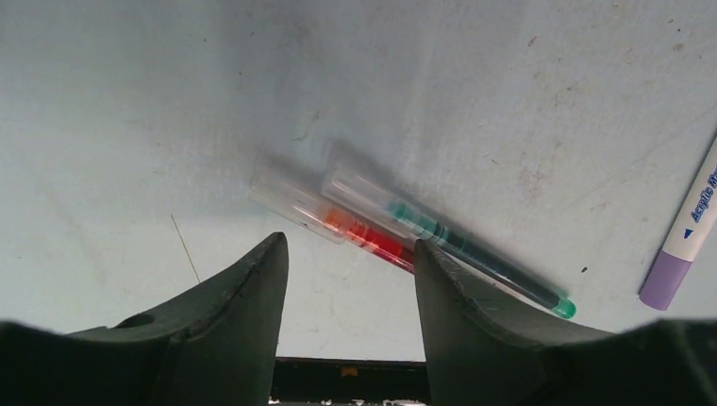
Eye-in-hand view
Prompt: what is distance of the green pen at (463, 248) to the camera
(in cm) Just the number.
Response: 17.8

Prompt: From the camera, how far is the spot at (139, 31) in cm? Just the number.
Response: 13.0

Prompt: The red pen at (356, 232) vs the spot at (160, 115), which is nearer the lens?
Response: spot at (160, 115)

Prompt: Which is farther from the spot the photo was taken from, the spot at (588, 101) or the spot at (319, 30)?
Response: spot at (588, 101)

